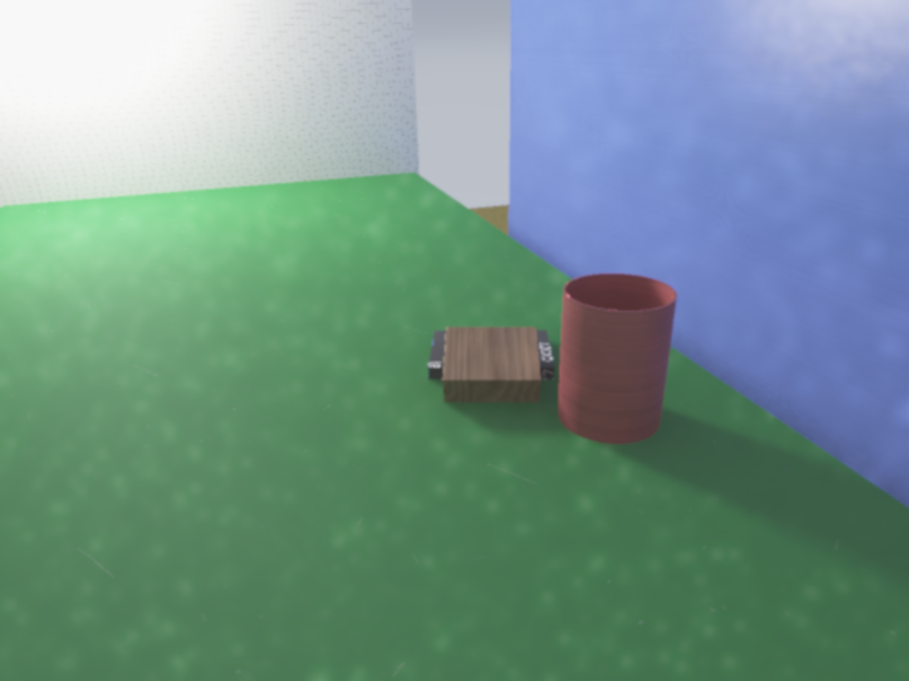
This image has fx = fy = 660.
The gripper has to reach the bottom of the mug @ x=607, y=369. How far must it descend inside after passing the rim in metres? 0.125
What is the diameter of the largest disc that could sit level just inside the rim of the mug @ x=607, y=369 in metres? 0.094
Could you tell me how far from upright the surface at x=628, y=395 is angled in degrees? 1
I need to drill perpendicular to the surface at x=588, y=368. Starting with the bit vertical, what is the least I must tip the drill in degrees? 90
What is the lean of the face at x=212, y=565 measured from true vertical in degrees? 90
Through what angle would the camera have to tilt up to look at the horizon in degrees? 25
